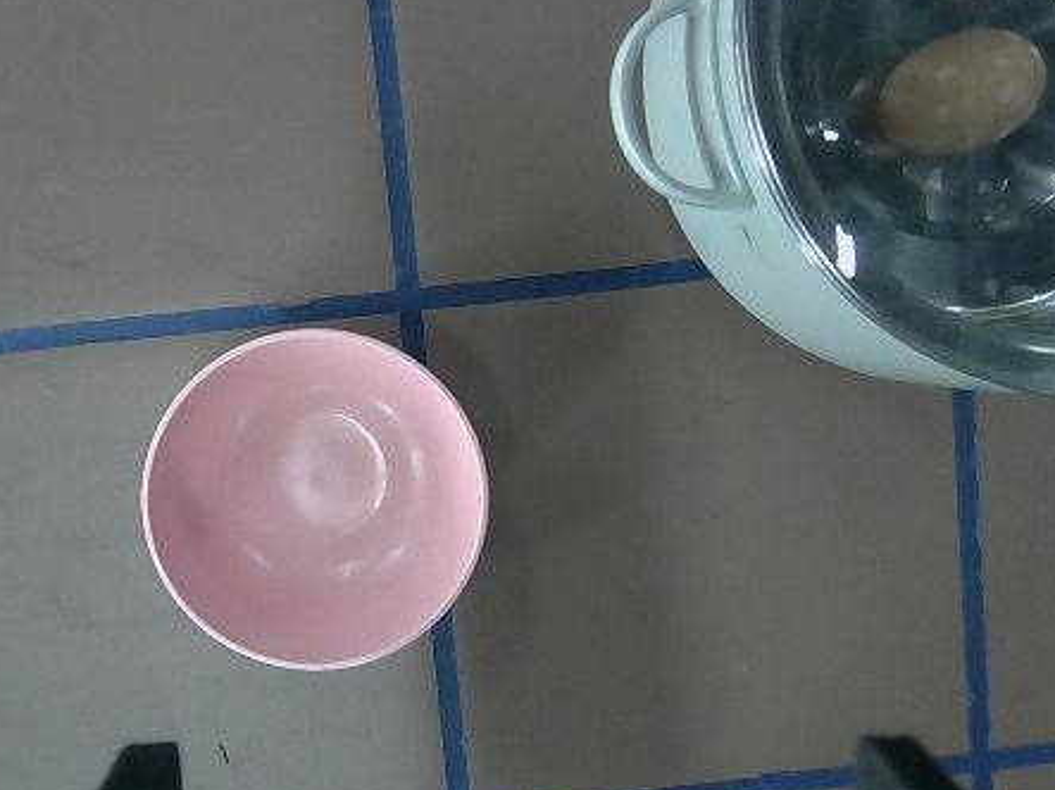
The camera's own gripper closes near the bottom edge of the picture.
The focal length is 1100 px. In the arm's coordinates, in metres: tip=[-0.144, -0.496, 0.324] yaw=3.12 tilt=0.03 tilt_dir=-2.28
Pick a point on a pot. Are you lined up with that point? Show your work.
Pot: at (903, 46)
Where the gripper would land: (444, 454)
Error right in the picture ≈ 0.179 m
Error up in the picture ≈ 0.159 m
Picture right, in the arm's axes = (cos(yaw), sin(yaw)) = (cos(3.12), sin(3.12)) = (-1.000, 0.022)
Picture up, in the arm's axes = (-sin(yaw), cos(yaw)) = (-0.022, -1.000)
Move = error right × picture right + error up × picture up = 0.179 × (-1.000, 0.022) + 0.159 × (-0.022, -1.000) = (-0.182, -0.155) m
Target = tip + move = (-0.144, -0.496) + (-0.182, -0.155) = (-0.326, -0.651) m
Length of the move = √((-0.182)² + (-0.155)²) = 0.239 m
Lined up (within 0.02 m)? 0.239 ≥ 0.02, so no
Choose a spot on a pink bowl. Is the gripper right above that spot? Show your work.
Pink bowl: at (315, 479)
Where the gripper would land: (444, 454)
Error right in the picture ≈ -0.055 m
Error up in the picture ≈ -0.015 m
Picture right, in the arm's axes = (cos(yaw), sin(yaw)) = (cos(3.12), sin(3.12)) = (-1.000, 0.022)
Picture up, in the arm's axes = (-sin(yaw), cos(yaw)) = (-0.022, -1.000)
Move = error right × picture right + error up × picture up = -0.055 × (-1.000, 0.022) + (-0.015) × (-0.022, -1.000) = (0.055, 0.014) m
Target = tip + move = (-0.144, -0.496) + (0.055, 0.014) = (-0.089, -0.482) m
Length of the move = √(0.055² + 0.014²) = 0.057 m
Lined up (within 0.02 m)? 0.057 ≥ 0.02, so no
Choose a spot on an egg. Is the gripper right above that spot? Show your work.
Egg: at (968, 91)
Where the gripper would land: (444, 454)
Error right in the picture ≈ 0.189 m
Error up in the picture ≈ 0.137 m
Picture right, in the arm's axes = (cos(yaw), sin(yaw)) = (cos(3.12), sin(3.12)) = (-1.000, 0.022)
Picture up, in the arm's axes = (-sin(yaw), cos(yaw)) = (-0.022, -1.000)
Move = error right × picture right + error up × picture up = 0.189 × (-1.000, 0.022) + 0.137 × (-0.022, -1.000) = (-0.192, -0.133) m
Target = tip + move = (-0.144, -0.496) + (-0.192, -0.133) = (-0.336, -0.629) m
Length of the move = √((-0.192)² + (-0.133)²) = 0.234 m
Lined up (within 0.02 m)? 0.234 ≥ 0.02, so no
